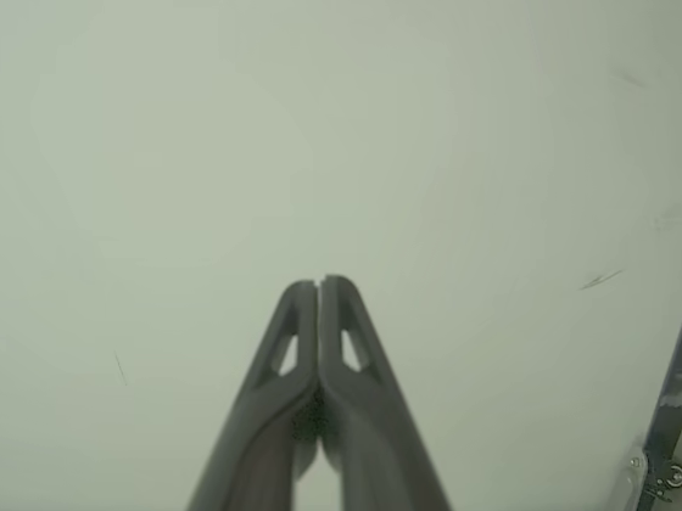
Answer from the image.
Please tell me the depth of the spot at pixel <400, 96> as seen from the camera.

~28.9 inches

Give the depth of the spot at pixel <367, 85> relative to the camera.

~28.6 inches

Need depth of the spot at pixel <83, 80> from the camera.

~27.3 inches

